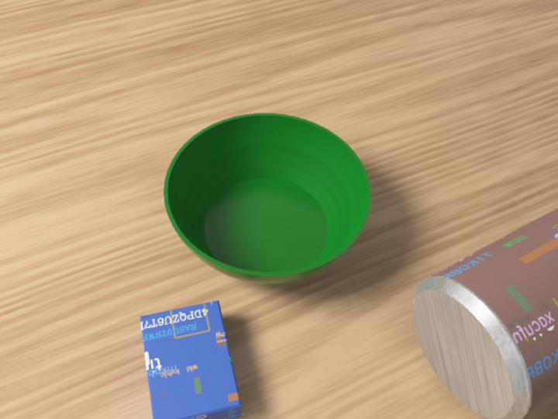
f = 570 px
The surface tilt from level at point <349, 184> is 67 deg.
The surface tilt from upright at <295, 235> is 90 deg.
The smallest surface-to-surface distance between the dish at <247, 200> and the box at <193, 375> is 1.2 centimeters.
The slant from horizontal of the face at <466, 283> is 28 deg.
